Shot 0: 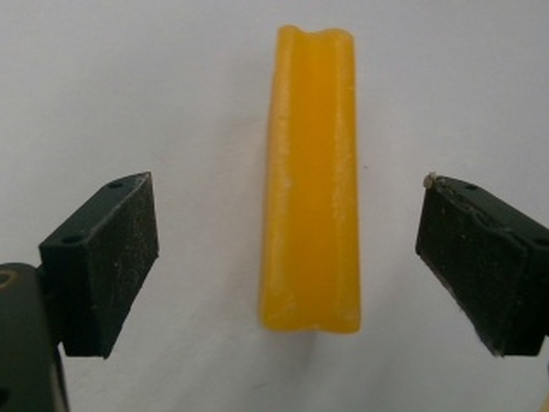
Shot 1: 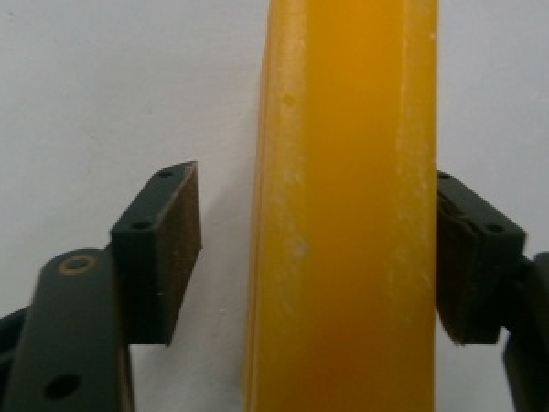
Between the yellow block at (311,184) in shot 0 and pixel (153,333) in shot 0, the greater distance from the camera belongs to pixel (153,333) in shot 0.
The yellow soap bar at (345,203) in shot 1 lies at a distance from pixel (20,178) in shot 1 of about 11.3 centimetres.
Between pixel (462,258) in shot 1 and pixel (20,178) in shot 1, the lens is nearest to pixel (462,258) in shot 1.
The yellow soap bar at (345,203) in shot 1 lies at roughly 6.2 centimetres from the camera.
